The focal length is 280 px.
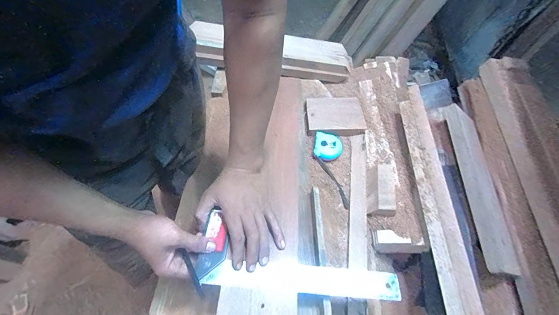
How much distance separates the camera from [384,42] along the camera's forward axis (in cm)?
139.9

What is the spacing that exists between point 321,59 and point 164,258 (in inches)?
27.03

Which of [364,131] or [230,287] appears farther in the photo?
[364,131]

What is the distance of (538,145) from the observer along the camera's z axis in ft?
2.142

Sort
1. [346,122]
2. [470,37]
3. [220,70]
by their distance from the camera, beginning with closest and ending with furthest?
[346,122] → [220,70] → [470,37]

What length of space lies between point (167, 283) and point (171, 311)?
0.048 meters

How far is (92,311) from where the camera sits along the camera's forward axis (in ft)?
3.269

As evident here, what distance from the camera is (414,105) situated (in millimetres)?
665

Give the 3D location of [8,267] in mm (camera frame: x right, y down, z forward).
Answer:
(-999, 406, 993)

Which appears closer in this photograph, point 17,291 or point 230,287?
point 230,287

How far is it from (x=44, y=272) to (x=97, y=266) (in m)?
0.205

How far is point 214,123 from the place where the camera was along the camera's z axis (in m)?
0.735

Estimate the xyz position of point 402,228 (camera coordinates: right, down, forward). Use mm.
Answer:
(248, 143, 563)

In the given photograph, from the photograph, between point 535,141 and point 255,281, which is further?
point 535,141

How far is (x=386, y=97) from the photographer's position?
0.775 metres

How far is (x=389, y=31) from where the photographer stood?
4.450 ft

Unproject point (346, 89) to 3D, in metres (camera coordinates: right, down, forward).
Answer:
(0.199, -0.204, 0.834)

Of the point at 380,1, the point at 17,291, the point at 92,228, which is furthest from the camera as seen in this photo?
the point at 380,1

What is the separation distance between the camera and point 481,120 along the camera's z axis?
727 millimetres

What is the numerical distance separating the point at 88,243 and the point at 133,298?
0.648 meters

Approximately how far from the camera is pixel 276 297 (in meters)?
0.396

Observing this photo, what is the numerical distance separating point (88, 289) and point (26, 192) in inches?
36.38

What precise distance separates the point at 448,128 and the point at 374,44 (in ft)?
2.931
